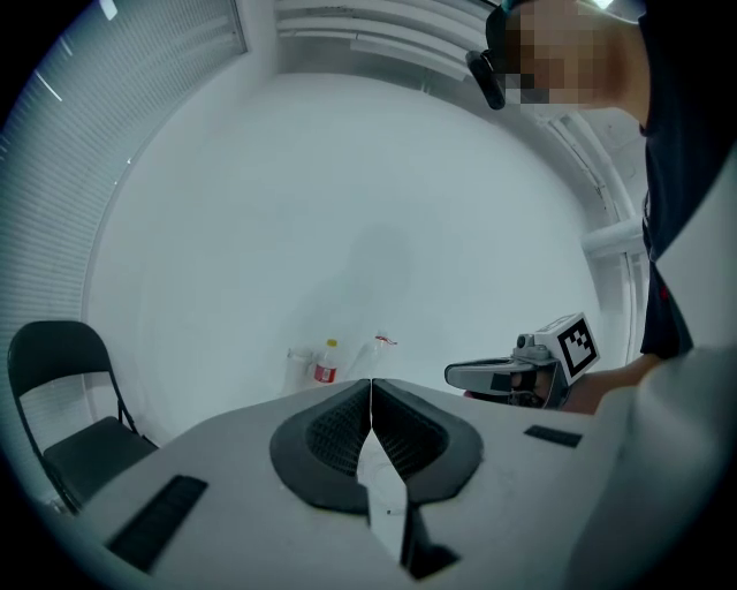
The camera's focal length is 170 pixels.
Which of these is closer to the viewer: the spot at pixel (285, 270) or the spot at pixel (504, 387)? spot at pixel (504, 387)
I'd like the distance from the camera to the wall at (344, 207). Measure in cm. 60.6
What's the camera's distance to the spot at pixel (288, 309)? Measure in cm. 53.5
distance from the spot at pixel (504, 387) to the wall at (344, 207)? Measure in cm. 67.0
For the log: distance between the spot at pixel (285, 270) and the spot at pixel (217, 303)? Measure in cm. 28.3
